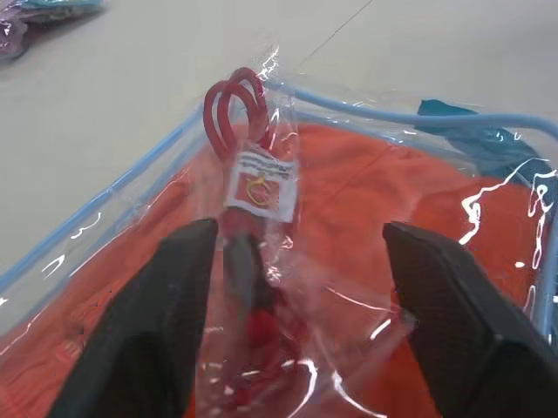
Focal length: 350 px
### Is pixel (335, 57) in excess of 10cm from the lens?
yes

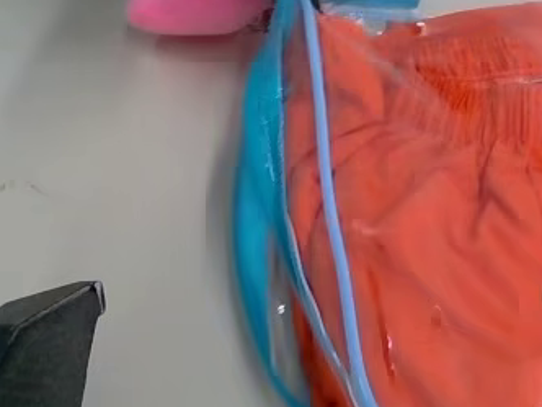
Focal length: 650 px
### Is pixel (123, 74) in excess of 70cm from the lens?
no

